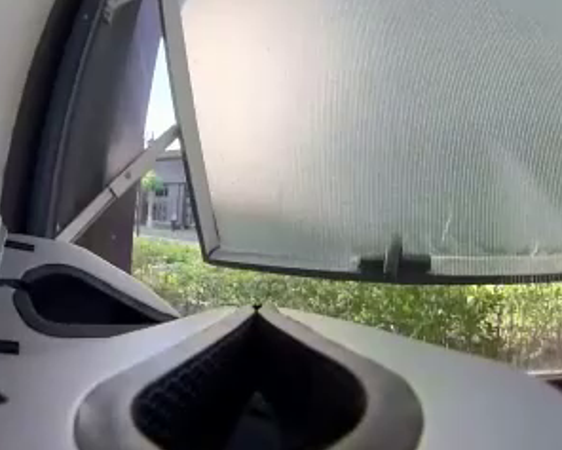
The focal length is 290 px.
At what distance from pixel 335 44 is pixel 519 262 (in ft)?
1.532

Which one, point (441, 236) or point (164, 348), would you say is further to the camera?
point (441, 236)

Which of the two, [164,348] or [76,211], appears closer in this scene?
[164,348]

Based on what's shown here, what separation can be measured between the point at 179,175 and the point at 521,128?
610 mm

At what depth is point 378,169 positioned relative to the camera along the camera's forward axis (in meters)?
0.452

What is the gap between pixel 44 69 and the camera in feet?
0.999

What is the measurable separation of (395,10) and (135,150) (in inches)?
19.74

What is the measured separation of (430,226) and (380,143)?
0.161 m

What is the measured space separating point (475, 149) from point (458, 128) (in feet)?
0.137

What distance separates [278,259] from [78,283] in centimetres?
46.3

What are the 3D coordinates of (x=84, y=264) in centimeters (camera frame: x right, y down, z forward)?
(-10.8, 2.6, 14.3)

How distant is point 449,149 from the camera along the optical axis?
399 millimetres

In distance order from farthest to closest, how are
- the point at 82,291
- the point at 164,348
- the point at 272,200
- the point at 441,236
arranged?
the point at 272,200 > the point at 441,236 > the point at 82,291 > the point at 164,348

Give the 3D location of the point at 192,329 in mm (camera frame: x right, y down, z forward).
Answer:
(-29, 36, 95)

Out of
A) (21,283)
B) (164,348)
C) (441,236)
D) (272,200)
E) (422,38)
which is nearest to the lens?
(164,348)

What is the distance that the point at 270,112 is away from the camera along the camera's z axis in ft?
1.580

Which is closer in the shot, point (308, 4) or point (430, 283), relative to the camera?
point (308, 4)

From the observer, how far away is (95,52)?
1.117 feet

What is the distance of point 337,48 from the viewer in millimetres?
397

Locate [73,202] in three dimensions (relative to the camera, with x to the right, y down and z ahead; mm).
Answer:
(-300, -22, 359)

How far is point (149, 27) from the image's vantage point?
0.445 m

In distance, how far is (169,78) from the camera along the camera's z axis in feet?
1.607

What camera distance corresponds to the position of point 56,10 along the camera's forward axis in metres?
0.301
